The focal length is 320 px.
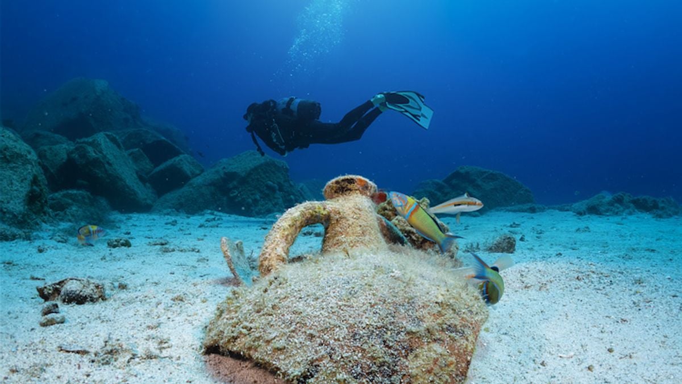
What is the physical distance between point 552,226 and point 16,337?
10645mm

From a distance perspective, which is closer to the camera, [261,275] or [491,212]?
[261,275]

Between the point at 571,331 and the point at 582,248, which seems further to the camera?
the point at 582,248

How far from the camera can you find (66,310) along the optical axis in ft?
8.94

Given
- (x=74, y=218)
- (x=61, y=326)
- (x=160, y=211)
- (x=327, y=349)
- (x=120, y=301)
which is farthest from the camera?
(x=160, y=211)

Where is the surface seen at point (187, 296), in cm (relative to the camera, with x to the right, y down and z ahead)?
(-151, 103, 312)

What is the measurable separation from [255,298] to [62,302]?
221 cm

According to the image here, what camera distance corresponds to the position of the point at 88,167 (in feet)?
30.6

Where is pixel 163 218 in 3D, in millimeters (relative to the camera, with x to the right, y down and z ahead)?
(-5529, 832, 9883)

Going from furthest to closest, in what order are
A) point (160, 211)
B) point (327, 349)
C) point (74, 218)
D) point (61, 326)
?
point (160, 211)
point (74, 218)
point (61, 326)
point (327, 349)

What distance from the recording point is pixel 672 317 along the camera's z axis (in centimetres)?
271

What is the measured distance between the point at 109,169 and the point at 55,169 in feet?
4.40

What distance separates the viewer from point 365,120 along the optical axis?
439 inches

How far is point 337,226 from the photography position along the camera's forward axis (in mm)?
3459

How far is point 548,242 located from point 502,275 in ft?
11.7

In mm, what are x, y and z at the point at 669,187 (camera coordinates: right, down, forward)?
(66865, -925, 64562)

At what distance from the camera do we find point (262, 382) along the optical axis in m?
1.63

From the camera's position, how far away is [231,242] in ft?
11.2

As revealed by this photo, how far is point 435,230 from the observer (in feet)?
10.4

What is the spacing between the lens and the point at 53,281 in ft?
11.0

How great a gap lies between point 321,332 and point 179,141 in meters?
29.6

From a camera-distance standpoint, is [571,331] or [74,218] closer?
[571,331]

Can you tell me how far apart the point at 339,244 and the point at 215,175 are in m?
10.7
